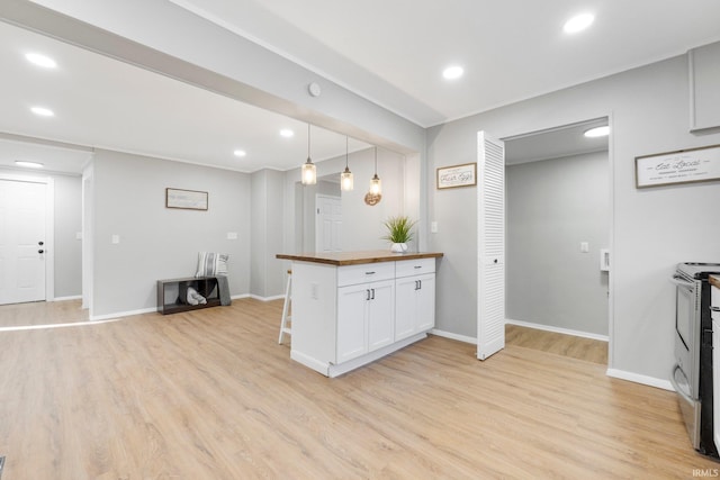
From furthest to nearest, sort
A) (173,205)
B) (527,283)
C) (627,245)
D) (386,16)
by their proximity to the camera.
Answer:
(173,205)
(527,283)
(627,245)
(386,16)

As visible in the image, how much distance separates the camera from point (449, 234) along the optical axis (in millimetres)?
3613

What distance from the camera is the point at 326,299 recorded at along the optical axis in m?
2.61

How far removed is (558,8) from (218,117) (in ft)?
10.4

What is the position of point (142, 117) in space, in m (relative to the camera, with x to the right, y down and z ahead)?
(-2.37, -1.33, 3.45)

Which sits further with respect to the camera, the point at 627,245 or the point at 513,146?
the point at 513,146

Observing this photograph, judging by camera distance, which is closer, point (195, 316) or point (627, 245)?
point (627, 245)

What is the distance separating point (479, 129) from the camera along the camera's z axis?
11.0 feet

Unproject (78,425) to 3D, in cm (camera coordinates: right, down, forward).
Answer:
(-173, 114, 195)

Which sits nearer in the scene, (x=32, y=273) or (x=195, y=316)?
(x=195, y=316)

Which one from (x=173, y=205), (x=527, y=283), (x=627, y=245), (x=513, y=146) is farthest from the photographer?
(x=173, y=205)

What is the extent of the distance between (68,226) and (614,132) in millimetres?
8177

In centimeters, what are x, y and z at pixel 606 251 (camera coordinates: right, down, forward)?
(292, 13, 375)

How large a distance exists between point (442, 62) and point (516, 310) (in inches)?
136

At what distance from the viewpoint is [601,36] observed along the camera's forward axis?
2.15 metres

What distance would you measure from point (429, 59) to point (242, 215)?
4760 millimetres

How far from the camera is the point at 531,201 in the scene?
4305 mm

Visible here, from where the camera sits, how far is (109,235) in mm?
4594

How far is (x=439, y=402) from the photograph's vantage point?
87.2 inches

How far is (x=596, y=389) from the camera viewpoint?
2.40 m

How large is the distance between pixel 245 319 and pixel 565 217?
4.49 m

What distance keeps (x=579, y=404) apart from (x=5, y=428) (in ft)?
12.0

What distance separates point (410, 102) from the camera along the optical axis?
10.5 feet
